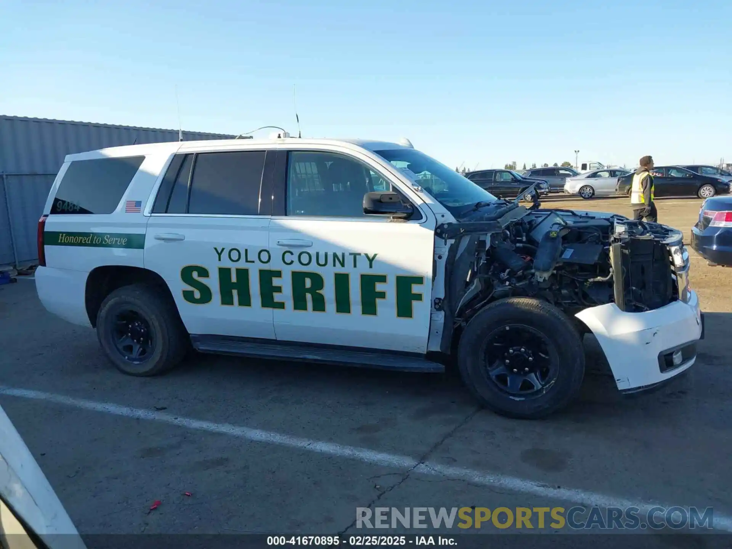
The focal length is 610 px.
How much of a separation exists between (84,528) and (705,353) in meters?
5.23

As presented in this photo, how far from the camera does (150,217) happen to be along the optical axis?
5.27 m

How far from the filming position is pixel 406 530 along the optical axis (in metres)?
3.17

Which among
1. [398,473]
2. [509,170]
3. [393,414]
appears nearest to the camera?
[398,473]

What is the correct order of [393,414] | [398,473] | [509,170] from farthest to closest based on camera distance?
1. [509,170]
2. [393,414]
3. [398,473]

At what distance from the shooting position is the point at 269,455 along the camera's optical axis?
3984 mm

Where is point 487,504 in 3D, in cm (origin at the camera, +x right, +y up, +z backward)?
(66, -126, -333)

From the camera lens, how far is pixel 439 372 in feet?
14.9

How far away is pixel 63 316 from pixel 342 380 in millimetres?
2814

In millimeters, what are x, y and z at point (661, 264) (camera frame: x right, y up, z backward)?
(2063, 73, -4242)

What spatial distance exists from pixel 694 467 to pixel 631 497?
563mm

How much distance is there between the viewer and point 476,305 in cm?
450

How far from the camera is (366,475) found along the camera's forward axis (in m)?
3.68

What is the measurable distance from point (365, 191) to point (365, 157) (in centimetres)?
26

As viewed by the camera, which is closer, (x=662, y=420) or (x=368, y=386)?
(x=662, y=420)

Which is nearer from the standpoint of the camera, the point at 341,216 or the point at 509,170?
the point at 341,216

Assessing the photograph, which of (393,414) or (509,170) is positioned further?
(509,170)

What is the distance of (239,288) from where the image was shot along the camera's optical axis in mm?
4980

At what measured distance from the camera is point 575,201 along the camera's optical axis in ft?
90.1

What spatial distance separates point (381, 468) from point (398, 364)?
0.96 metres

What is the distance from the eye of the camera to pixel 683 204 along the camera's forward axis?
22.7 metres

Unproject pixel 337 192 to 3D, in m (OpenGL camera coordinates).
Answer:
(-0.23, 0.64, -4.77)

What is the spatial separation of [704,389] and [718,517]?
187 centimetres
